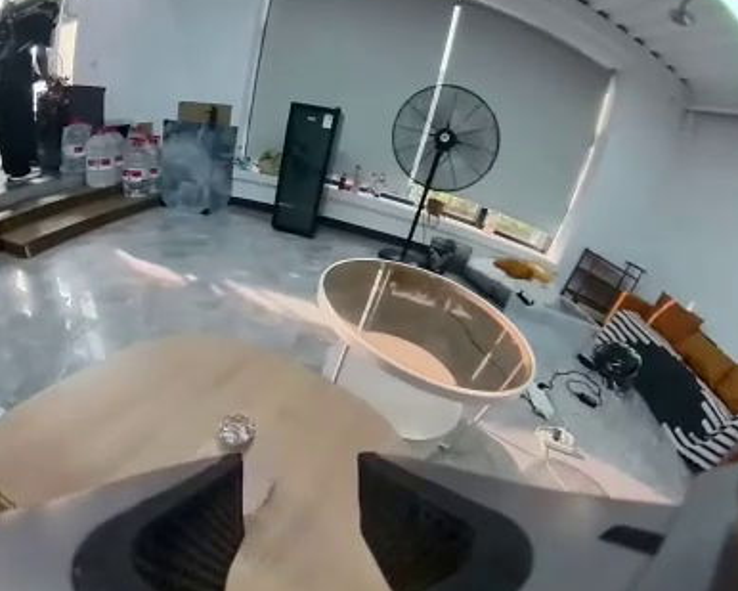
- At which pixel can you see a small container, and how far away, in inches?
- (x=238, y=433), 8.4 in
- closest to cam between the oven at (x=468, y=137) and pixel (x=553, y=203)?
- I can't answer that: there isn't an oven in the photo.
